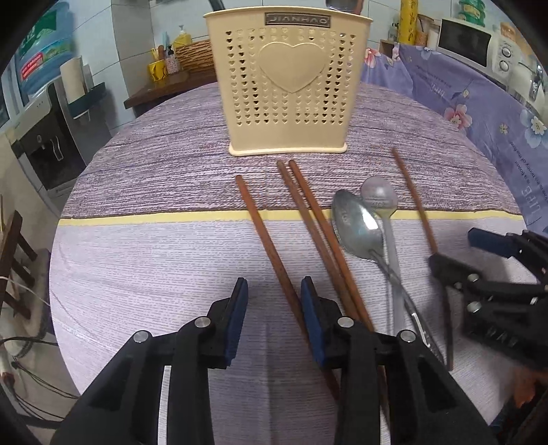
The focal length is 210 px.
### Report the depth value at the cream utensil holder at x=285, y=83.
0.150 meters

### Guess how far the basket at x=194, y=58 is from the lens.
0.530 meters

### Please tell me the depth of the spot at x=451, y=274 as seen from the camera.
0.101 meters

